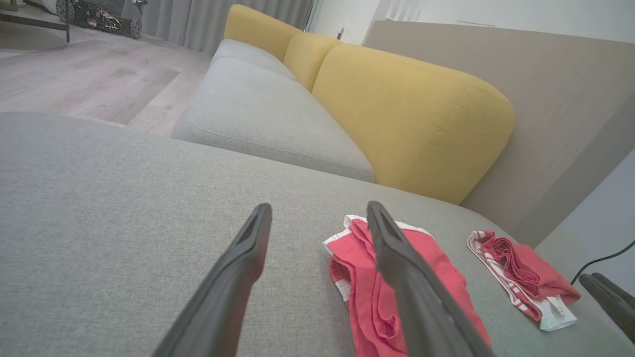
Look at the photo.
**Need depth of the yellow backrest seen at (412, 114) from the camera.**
The camera is 71.4 cm from the yellow backrest seen at (412, 114).

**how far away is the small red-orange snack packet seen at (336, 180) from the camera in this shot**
I don't see the small red-orange snack packet anywhere in the frame.

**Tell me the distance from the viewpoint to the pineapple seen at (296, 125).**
I don't see any pineapple in this image.

